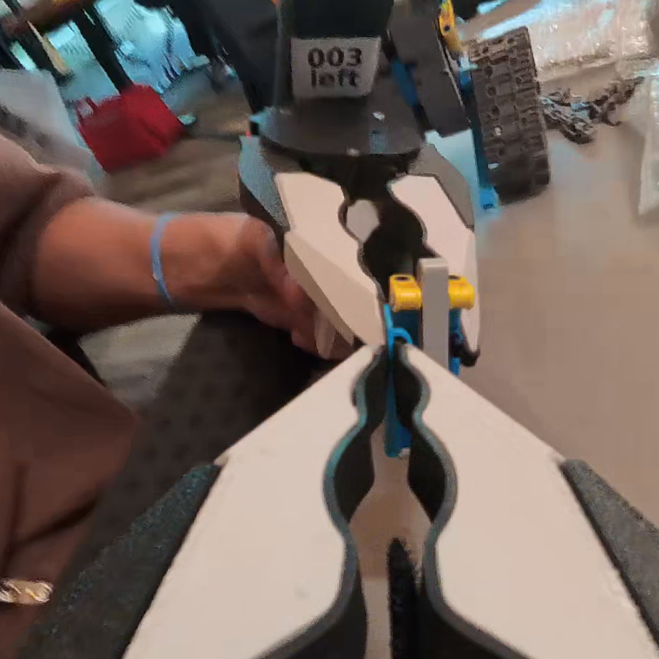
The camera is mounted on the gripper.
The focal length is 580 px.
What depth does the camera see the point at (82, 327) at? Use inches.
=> 18.5
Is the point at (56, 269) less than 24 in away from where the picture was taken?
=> Yes.
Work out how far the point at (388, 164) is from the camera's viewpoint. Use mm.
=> 262
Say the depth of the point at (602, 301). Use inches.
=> 11.7
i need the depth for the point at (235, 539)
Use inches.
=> 3.1
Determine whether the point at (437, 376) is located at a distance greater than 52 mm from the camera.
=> Yes.
